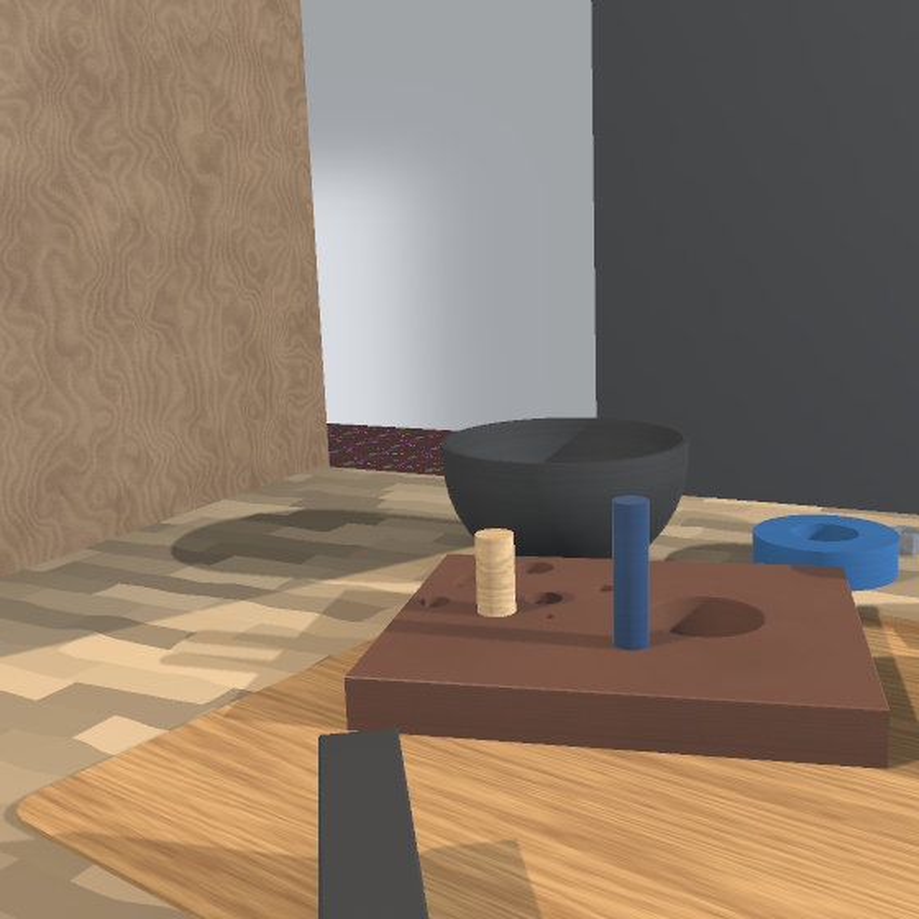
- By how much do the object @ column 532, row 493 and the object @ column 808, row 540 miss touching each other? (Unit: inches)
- 1.5 inches
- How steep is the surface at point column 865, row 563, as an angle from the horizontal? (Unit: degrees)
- 90 deg
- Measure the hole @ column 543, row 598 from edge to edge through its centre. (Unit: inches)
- 0.6 inches
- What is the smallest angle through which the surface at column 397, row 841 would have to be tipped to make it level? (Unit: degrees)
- 0 deg
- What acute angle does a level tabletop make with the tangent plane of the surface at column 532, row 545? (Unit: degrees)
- 58 deg
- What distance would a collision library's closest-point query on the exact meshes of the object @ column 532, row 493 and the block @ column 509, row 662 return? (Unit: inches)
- 0.5 inches
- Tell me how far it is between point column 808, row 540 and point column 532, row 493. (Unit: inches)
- 5.4 inches
